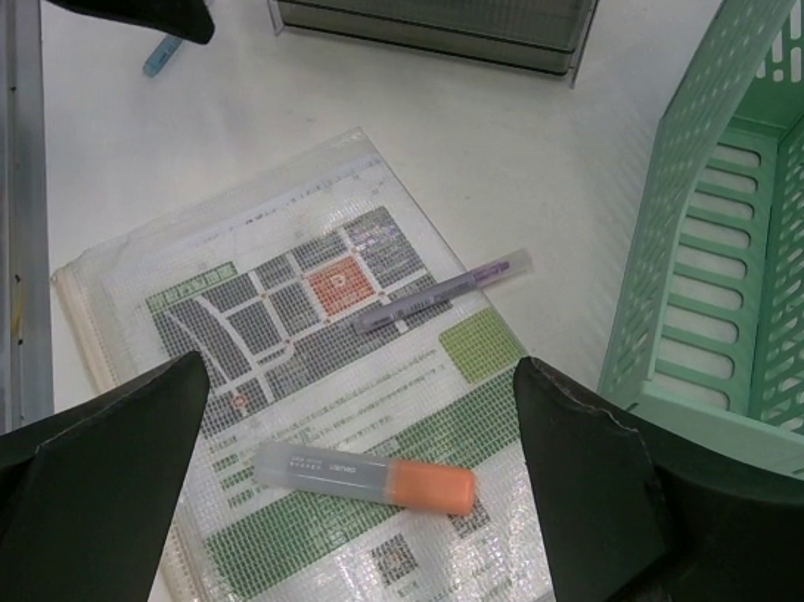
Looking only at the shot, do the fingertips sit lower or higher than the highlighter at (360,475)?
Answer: Higher.
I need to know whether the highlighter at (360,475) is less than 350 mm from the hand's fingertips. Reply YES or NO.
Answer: YES.
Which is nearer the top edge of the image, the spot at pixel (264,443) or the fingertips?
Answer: The fingertips.
